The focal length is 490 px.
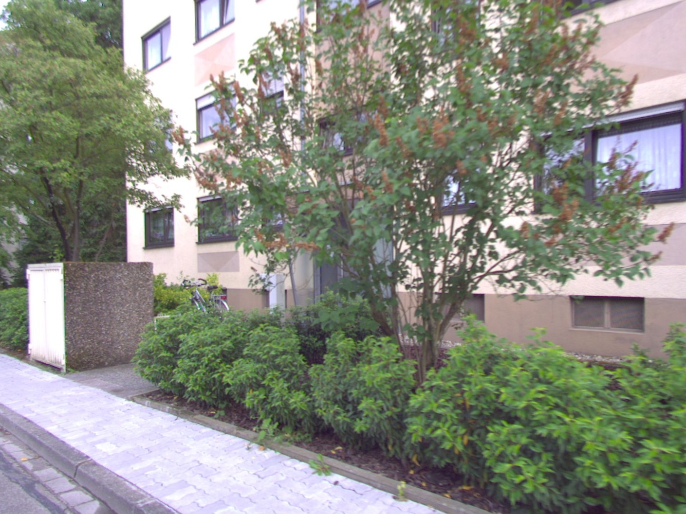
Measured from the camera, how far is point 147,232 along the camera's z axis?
1587 centimetres

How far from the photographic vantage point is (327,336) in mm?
6653

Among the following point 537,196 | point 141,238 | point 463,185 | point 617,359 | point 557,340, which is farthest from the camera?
point 141,238

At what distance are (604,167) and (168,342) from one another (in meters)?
7.73

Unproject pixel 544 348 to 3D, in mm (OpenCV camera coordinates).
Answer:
(2995, 1323, 7127)

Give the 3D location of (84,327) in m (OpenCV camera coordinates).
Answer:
(-3.71, 1.00, 7.03)

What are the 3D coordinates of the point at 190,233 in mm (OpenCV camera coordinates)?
(-4309, -645, 13874)

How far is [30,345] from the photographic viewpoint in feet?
27.9

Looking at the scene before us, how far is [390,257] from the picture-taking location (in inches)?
153

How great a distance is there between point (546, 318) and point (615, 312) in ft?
2.96

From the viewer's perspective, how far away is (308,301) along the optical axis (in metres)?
6.89

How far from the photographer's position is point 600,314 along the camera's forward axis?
6.66 m

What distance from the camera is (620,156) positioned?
3144mm

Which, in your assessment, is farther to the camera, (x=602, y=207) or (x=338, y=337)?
(x=338, y=337)

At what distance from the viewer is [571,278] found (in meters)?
2.94

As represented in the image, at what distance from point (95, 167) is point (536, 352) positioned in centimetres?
782

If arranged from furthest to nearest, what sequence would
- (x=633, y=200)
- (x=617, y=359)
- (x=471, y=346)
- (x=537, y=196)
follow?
(x=471, y=346)
(x=617, y=359)
(x=633, y=200)
(x=537, y=196)

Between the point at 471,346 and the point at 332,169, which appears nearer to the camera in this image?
the point at 332,169

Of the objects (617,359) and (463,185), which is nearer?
(463,185)

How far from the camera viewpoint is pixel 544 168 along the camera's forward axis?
299 centimetres

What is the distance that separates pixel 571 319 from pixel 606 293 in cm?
60

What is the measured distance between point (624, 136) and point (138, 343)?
22.9 feet

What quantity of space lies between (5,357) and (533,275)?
8976mm
